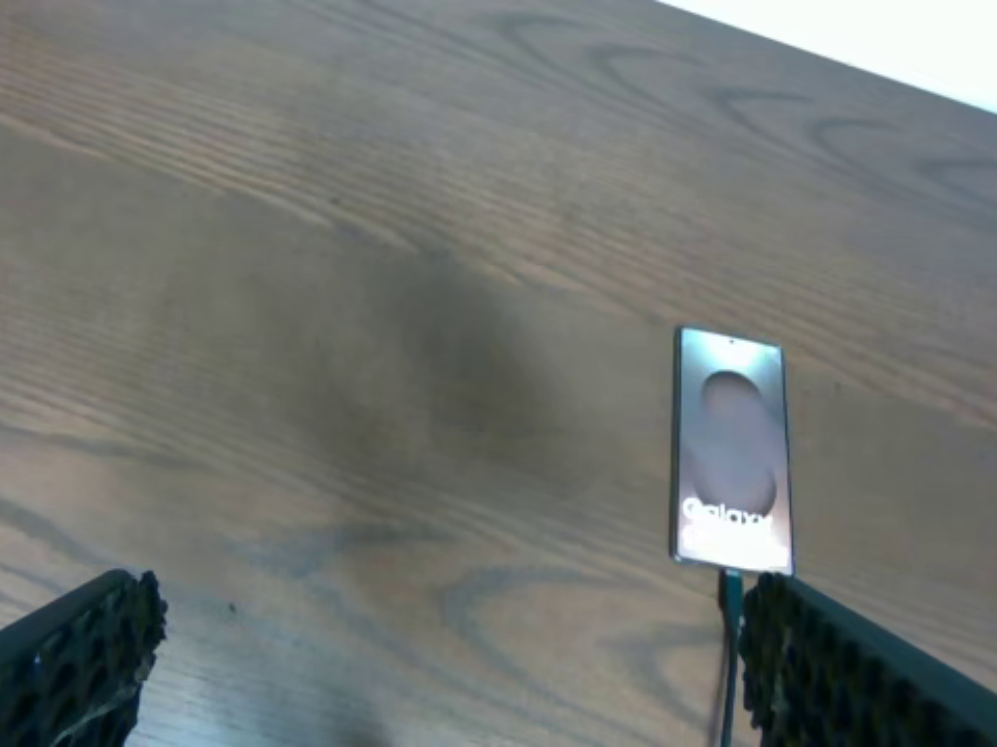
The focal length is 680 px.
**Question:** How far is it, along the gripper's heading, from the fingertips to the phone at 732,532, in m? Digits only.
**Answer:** 0.260

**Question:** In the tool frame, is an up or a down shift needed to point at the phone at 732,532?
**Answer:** down

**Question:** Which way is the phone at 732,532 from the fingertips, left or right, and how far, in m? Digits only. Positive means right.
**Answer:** +0.172

